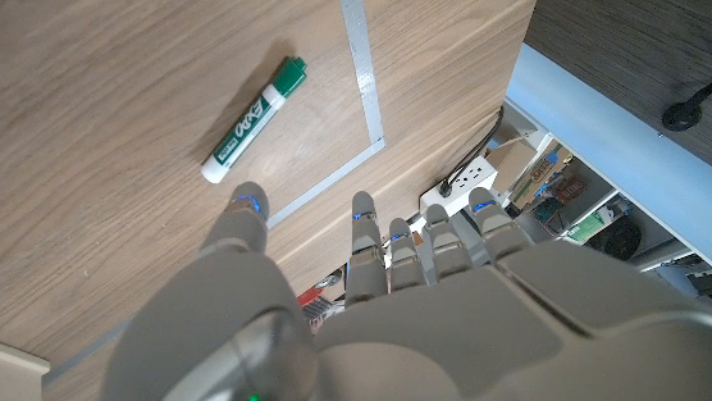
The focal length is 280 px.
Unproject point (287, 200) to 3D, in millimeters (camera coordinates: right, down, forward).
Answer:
(-85, 1, 344)

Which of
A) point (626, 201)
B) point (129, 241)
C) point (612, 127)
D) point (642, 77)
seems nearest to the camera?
point (129, 241)

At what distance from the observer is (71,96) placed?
16.3 centimetres

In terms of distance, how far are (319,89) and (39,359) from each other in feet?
1.363

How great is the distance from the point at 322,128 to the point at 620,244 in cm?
219.3

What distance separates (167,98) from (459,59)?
29.9cm

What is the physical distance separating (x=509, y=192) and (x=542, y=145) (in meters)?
0.373

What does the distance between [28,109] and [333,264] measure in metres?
0.465

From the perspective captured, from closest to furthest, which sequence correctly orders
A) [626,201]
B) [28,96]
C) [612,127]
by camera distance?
[28,96], [612,127], [626,201]

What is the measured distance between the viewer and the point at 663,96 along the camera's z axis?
1.102 m

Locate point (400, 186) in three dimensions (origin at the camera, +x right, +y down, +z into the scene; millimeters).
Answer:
(72, -21, 484)

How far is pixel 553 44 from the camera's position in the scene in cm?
131.3

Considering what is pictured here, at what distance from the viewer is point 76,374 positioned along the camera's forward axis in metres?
0.353

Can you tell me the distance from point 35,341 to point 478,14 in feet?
1.840

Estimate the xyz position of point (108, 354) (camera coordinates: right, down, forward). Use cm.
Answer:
(-34.1, 19.4, 36.0)

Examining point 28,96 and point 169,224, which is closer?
point 28,96

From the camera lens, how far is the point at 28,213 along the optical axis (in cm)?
19.1

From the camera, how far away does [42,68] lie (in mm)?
149

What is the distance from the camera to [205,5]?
172mm

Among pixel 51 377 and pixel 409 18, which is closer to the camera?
pixel 409 18

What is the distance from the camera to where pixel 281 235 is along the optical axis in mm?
389

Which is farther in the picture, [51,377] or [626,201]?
[626,201]

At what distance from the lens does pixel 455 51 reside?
326mm
